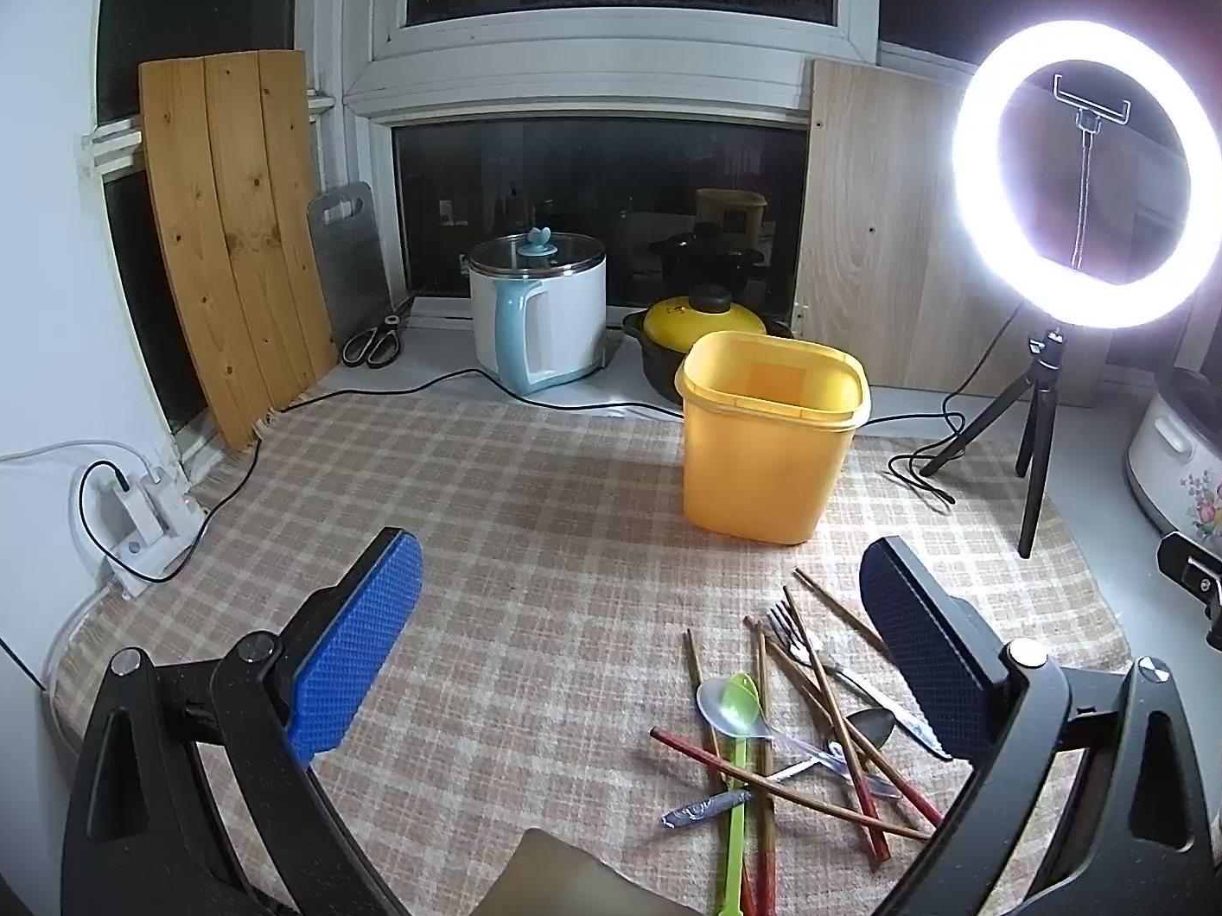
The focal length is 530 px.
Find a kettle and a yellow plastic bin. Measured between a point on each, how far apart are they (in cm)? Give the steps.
Kettle: pixel (539, 312), depth ≈ 60.6 cm
Yellow plastic bin: pixel (768, 437), depth ≈ 37.6 cm
Gap across the image ≈ 24.2 cm
Depth gap = 60.6 - 37.6 = 23.0 cm
Total distance = √(gap across the image² + depth gap²) = √(24.2² + 23.0²) = 33.4 cm
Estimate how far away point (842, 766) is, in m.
0.258
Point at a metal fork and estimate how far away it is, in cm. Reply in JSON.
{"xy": [794, 632], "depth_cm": 35.8}
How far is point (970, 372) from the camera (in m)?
0.657
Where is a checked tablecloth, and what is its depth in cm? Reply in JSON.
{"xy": [548, 532], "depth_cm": 46.5}
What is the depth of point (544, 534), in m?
0.463
